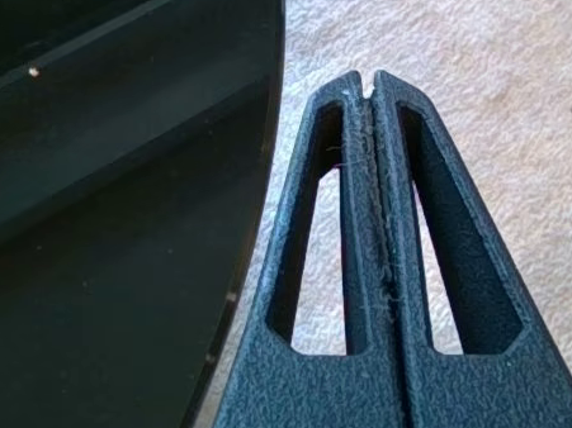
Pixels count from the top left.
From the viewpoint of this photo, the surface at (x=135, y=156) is 331mm away.
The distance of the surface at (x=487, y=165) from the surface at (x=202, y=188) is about 526mm.
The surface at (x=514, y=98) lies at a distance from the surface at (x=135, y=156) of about 577mm.
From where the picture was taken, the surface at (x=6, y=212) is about 323mm away.
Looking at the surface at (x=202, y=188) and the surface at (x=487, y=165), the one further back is the surface at (x=487, y=165).
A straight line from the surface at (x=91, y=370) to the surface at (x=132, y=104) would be 108mm long.
